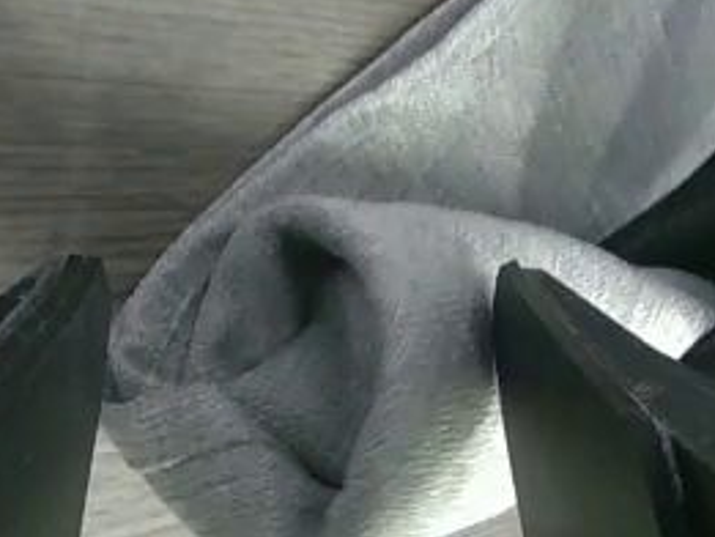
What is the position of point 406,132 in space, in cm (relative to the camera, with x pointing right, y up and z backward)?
(0.9, 2.5, -19.7)

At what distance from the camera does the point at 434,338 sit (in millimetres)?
160

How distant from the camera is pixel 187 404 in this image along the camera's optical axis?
0.168m

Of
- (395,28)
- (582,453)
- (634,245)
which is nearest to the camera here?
(582,453)

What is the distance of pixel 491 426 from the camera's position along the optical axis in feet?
0.543

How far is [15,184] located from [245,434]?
0.168ft

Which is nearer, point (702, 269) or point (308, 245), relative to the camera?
point (308, 245)

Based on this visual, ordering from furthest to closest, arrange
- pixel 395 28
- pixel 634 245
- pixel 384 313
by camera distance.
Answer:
pixel 634 245, pixel 395 28, pixel 384 313

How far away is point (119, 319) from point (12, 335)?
6.0 centimetres

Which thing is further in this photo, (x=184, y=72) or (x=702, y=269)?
(x=702, y=269)

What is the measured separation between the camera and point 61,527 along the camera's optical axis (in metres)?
0.126

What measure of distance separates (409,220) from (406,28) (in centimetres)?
3.8

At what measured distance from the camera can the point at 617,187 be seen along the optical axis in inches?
9.68

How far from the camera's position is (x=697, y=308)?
8.16 inches

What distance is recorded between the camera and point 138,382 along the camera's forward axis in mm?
171

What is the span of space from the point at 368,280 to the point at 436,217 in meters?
0.020

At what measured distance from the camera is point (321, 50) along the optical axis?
0.177 meters

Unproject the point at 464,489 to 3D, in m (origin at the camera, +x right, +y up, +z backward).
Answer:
(0.016, -0.033, -0.166)

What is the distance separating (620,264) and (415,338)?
0.058 m

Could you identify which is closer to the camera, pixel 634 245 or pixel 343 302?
pixel 343 302

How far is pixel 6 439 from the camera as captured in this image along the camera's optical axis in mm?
102

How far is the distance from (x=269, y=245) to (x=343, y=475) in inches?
1.49

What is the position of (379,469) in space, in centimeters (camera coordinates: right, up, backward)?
(0.3, -2.8, -15.7)
